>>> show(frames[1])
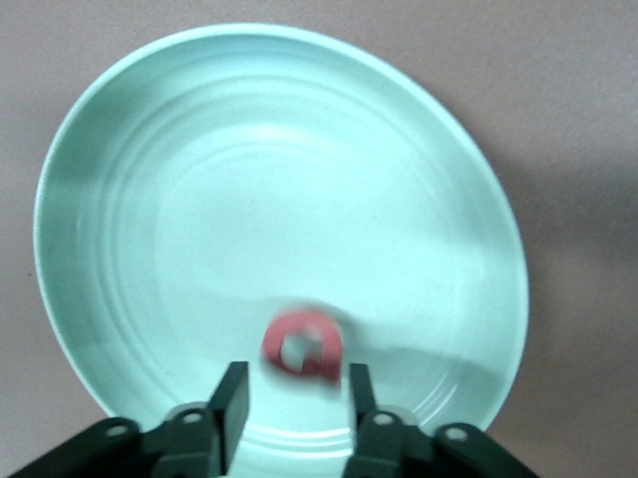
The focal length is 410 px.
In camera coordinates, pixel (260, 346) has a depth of 191 mm.
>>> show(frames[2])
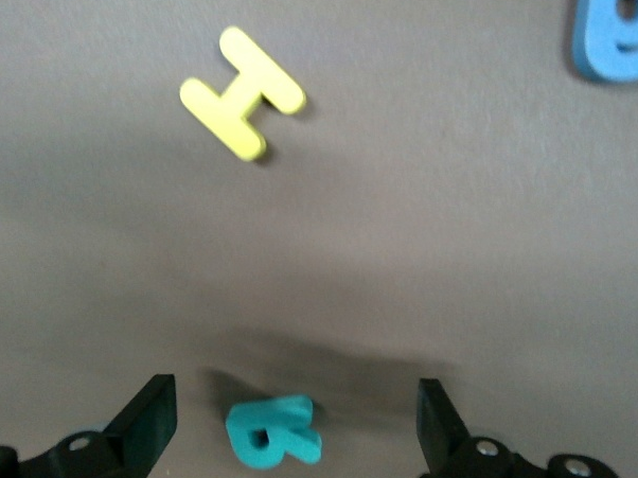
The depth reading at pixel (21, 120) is 146 mm.
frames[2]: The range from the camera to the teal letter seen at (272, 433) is 155 mm.
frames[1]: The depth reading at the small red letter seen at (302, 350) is 185 mm.
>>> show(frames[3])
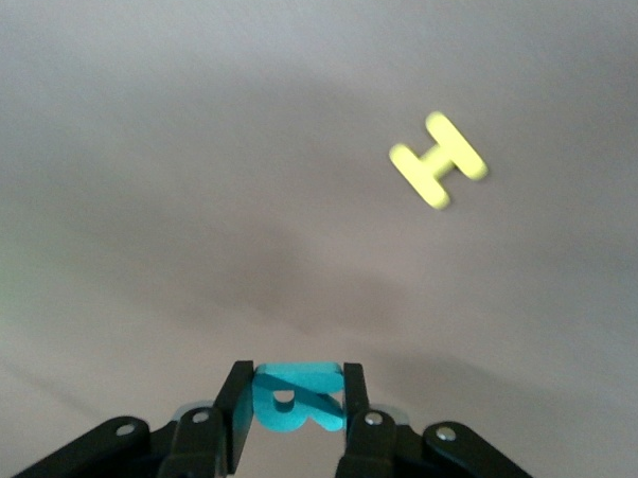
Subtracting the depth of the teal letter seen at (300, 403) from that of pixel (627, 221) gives 23 mm.
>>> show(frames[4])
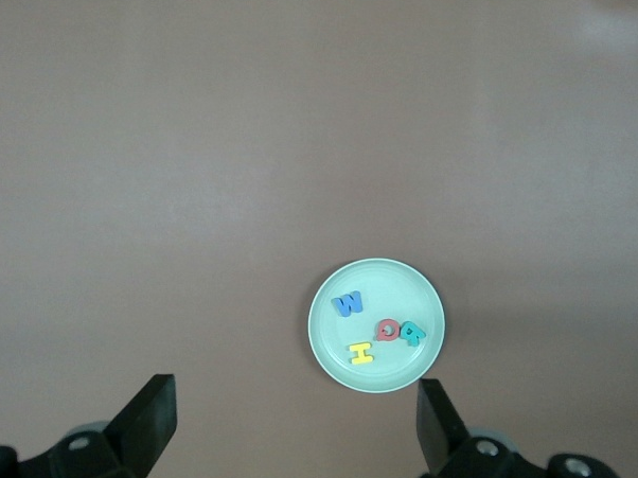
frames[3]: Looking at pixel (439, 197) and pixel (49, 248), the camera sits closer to pixel (439, 197).
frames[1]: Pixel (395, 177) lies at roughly 154 mm from the camera.
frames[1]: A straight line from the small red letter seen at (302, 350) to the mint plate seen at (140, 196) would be 100 mm long.
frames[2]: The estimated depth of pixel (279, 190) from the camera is 143 mm.
